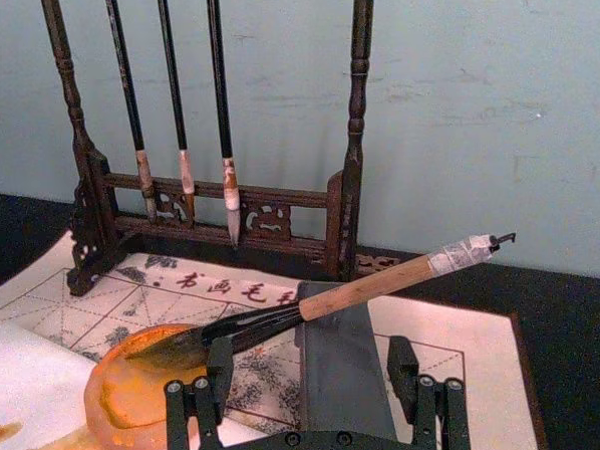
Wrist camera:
The surface at [301, 95] is at a depth of 40.7 cm.
The surface at [552, 186] is at a depth of 37.3 cm.
Of the surface at [287, 372] and the surface at [401, 132], the one farther from the camera is the surface at [401, 132].
The camera depth at the surface at [3, 19] is 47.7 cm.
